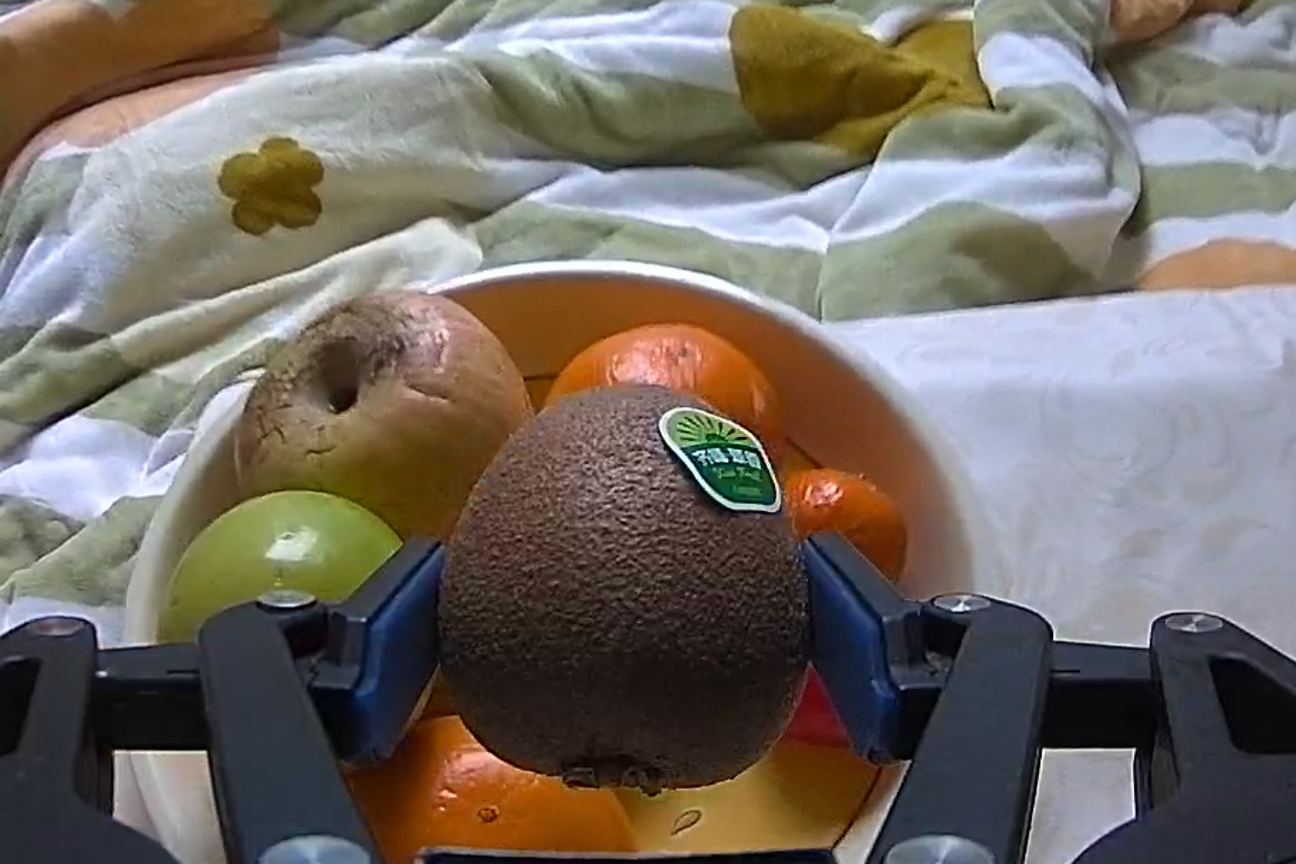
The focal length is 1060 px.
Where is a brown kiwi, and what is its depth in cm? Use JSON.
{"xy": [622, 624], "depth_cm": 11.6}
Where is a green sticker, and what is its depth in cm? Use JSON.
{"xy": [724, 457], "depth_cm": 13.2}
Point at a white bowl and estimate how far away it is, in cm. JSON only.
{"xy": [551, 309], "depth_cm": 27.9}
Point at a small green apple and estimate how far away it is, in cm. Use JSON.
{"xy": [274, 541], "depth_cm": 17.3}
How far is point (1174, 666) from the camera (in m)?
0.086
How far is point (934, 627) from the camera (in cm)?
10.5
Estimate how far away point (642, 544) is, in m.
0.120
